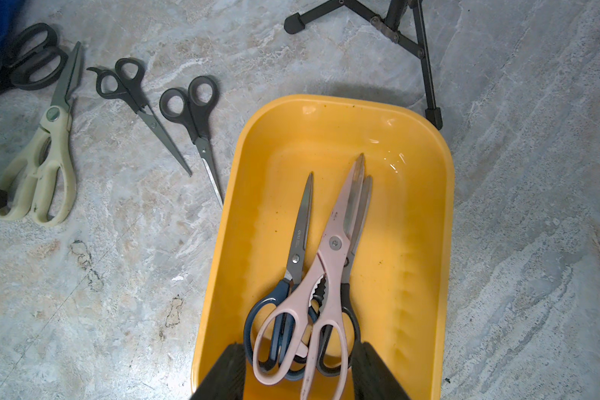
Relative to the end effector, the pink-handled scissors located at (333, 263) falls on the right.
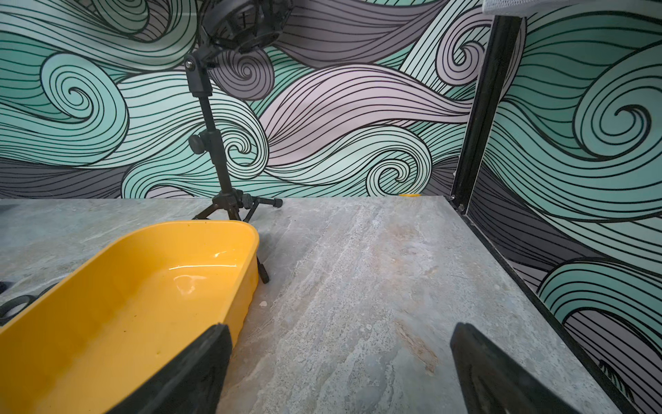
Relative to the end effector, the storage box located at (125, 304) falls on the left.
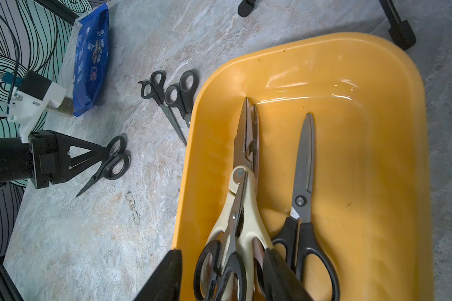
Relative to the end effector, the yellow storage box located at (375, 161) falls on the right.
